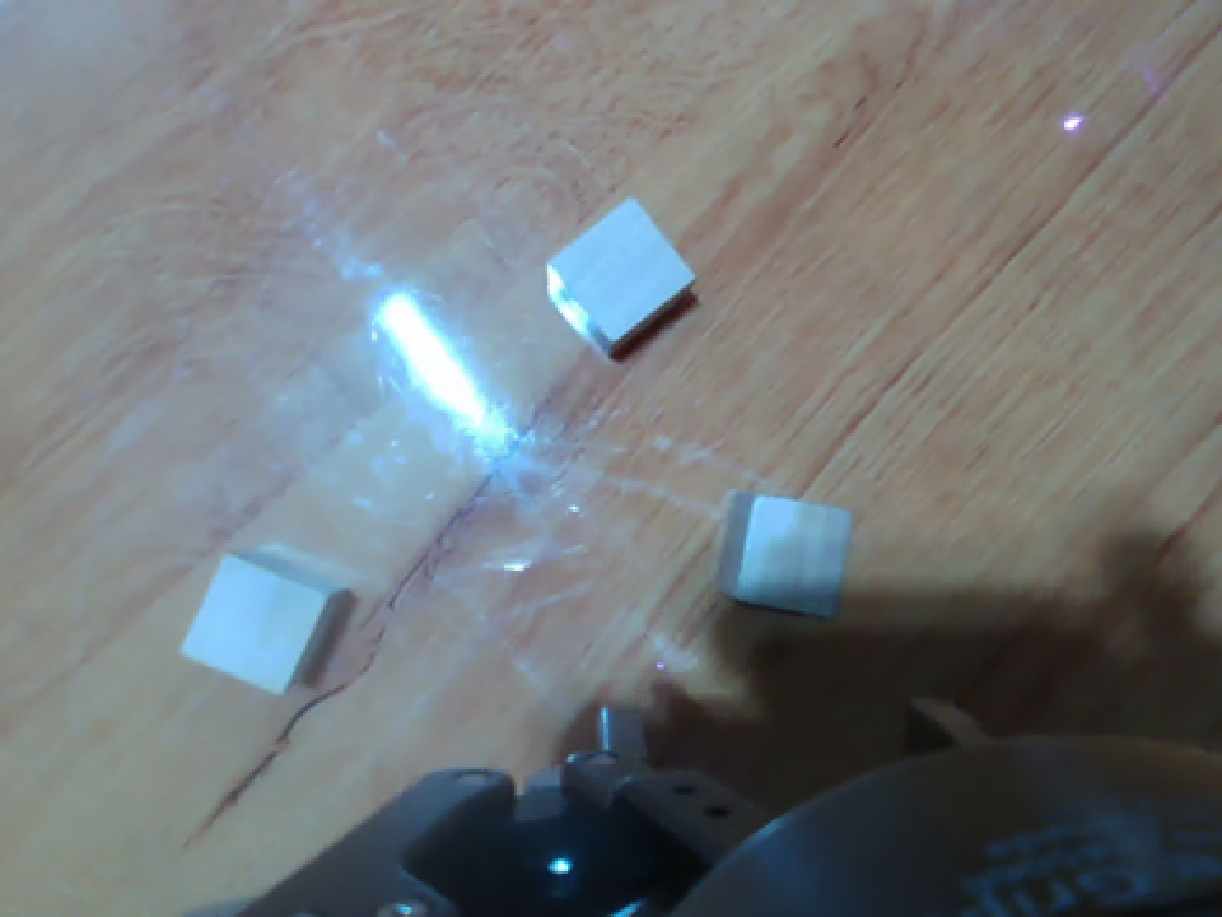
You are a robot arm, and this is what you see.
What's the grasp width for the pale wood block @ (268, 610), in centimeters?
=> 3.3 cm.
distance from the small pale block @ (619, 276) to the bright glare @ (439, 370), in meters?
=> 0.065 m.
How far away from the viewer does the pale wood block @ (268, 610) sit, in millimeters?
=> 311 mm.
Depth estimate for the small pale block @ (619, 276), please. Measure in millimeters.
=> 316 mm.
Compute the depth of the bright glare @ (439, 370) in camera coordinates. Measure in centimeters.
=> 34.4 cm.
